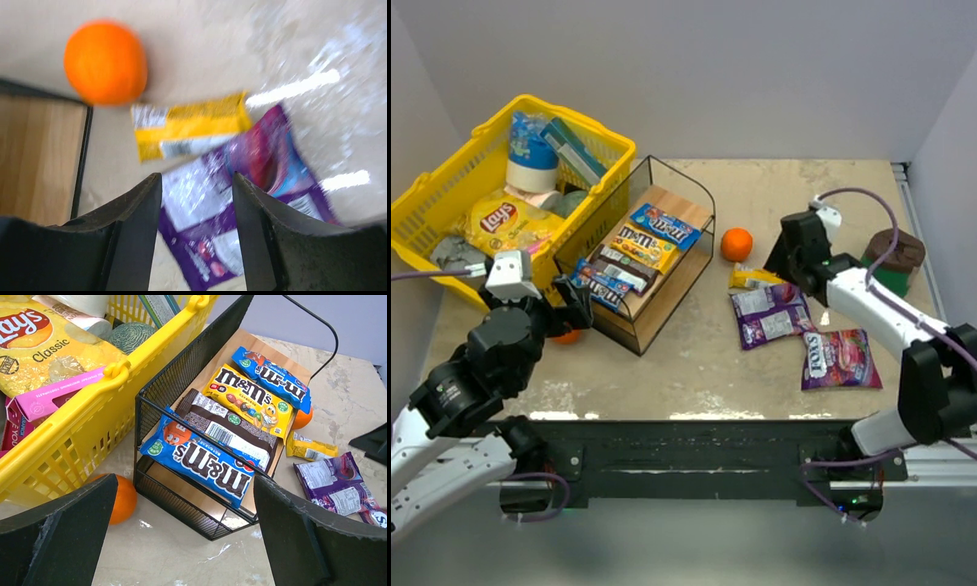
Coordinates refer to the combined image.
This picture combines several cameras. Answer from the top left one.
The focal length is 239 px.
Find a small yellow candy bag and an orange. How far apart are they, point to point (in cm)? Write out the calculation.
Small yellow candy bag: at (187, 125), depth: about 22.4 cm
Orange: at (105, 60), depth: about 19.4 cm
Gap across the image: about 8.3 cm
Depth gap = 22.4 - 19.4 = 3.0 cm
Straight-line distance = sqrt(gap across the image^2 + depth gap^2) = sqrt(8.3^2 + 3.0^2) = 8.8 cm
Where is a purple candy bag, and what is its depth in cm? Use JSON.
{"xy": [266, 152], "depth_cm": 19.7}
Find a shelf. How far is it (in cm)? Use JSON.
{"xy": [36, 158], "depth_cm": 28.8}
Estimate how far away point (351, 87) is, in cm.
20.9
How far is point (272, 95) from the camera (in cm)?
22.6
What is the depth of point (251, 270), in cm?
9.8
